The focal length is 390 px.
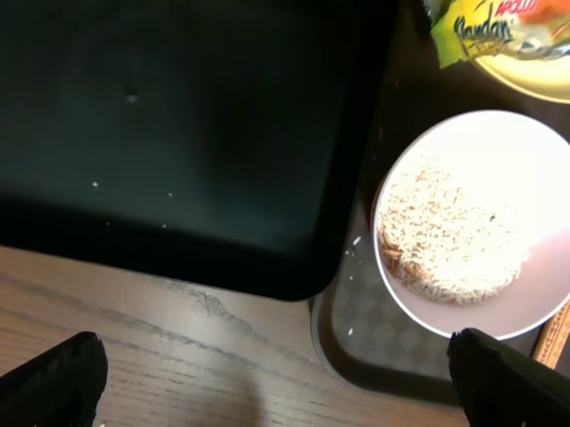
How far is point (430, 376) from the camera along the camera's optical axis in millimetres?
254

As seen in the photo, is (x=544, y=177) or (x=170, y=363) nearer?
(x=544, y=177)

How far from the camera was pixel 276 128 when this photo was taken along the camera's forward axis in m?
0.23

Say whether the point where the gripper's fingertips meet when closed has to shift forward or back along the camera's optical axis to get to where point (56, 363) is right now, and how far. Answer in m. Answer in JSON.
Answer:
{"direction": "back", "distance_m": 0.019}

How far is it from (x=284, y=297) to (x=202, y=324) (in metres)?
0.07

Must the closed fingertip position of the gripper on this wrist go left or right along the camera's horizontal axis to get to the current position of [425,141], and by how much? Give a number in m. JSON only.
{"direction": "right", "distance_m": 0.075}

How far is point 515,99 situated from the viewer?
243mm

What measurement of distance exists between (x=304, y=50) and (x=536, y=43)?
13.2 cm

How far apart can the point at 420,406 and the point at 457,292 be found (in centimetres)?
8.4

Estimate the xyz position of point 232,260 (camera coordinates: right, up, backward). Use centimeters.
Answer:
(-3.3, -2.9, -23.6)

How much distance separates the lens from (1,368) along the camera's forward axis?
0.23 m

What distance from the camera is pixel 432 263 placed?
242 mm

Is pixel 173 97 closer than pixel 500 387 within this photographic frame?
No

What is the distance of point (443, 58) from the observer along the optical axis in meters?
0.20

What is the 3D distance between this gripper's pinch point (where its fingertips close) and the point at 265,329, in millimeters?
156

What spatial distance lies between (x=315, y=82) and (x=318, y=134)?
0.03 m

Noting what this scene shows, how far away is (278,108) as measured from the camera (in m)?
0.23

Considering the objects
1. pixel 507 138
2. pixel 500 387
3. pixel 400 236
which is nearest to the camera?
pixel 500 387

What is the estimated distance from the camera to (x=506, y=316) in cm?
22.1

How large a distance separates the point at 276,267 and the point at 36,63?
185mm

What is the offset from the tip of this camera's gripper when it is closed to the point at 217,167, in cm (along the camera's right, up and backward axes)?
(-3.7, 6.2, -13.7)

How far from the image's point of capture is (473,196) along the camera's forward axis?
239 millimetres

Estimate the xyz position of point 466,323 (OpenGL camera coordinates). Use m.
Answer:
(0.102, -0.062, -0.219)

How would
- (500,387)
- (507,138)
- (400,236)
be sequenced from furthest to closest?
(400,236), (507,138), (500,387)

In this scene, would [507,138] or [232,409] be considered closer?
[507,138]

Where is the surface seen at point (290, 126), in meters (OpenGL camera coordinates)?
(0.003, 0.053, -0.233)

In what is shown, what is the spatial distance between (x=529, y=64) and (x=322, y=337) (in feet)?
0.69
